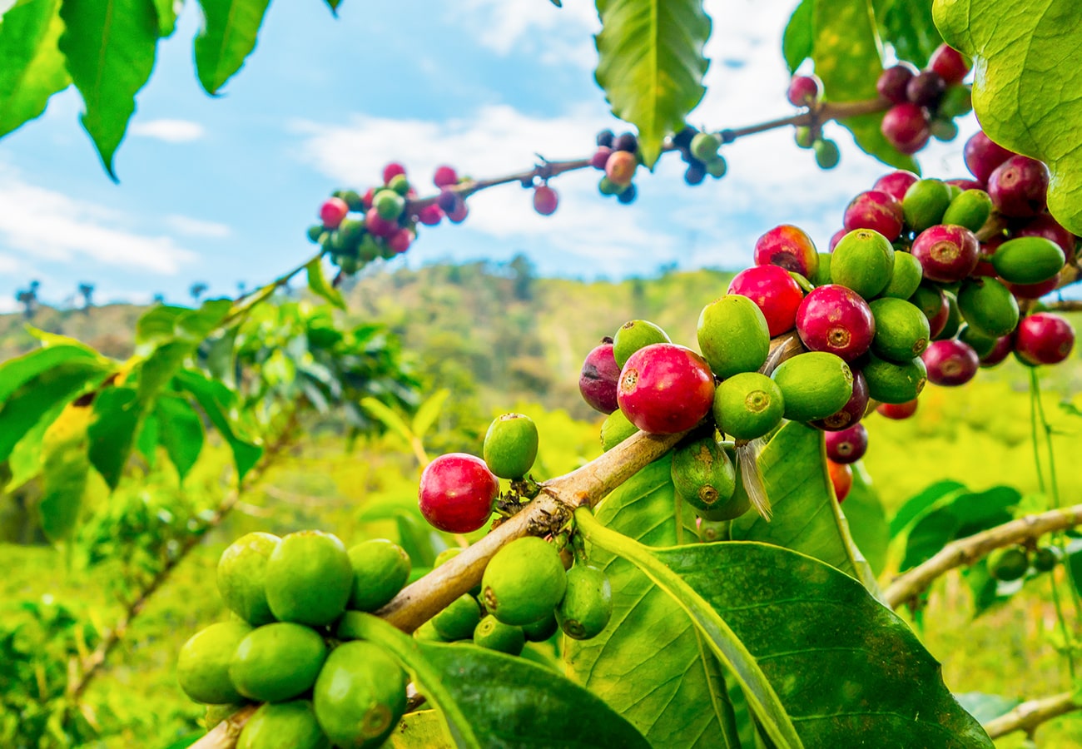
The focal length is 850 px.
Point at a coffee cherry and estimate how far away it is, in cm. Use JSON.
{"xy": [666, 389], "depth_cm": 13.2}
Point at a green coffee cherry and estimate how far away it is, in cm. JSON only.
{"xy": [523, 582], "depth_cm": 11.9}
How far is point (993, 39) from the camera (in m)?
0.138
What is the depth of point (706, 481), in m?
0.140
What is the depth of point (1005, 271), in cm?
18.4
